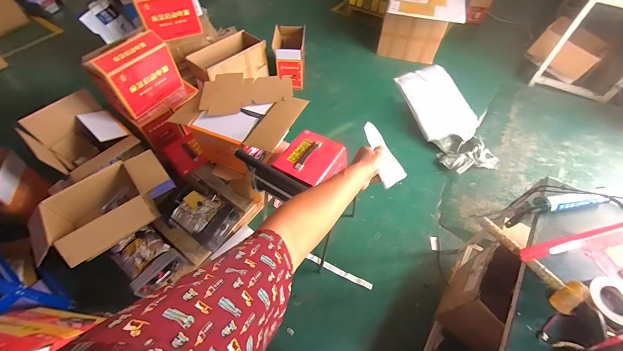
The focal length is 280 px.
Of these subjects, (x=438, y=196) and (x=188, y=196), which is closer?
(x=188, y=196)

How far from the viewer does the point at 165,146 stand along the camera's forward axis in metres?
1.649

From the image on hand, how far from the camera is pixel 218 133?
132.6cm

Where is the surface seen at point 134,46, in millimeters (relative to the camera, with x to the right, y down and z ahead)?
(-866, -632, 1359)

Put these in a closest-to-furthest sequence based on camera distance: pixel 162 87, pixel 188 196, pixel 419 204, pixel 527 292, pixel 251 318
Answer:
1. pixel 251 318
2. pixel 527 292
3. pixel 188 196
4. pixel 162 87
5. pixel 419 204

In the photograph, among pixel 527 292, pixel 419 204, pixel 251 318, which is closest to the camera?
pixel 251 318

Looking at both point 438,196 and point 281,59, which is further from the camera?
point 281,59

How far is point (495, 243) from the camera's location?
1.076 meters

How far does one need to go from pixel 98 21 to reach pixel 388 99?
226.9 centimetres

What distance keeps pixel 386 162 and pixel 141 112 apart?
150.8cm

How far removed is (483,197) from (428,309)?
816mm

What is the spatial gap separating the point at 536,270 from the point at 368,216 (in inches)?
39.40

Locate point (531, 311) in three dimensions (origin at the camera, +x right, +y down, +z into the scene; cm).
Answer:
(59.4, 36.7, 75.0)

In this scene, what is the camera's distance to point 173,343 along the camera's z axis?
0.564 feet

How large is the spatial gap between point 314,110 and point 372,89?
0.584m

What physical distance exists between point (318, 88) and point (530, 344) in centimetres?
224.3

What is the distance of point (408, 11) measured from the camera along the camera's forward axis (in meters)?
2.309

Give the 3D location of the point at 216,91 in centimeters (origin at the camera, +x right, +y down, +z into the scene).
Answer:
(-47.8, -42.3, 140.1)

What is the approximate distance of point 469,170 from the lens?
1.893 meters

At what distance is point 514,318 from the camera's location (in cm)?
74.2

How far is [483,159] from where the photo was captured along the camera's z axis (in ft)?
6.219

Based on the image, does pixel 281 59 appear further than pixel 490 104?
No

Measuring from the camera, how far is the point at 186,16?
6.595ft
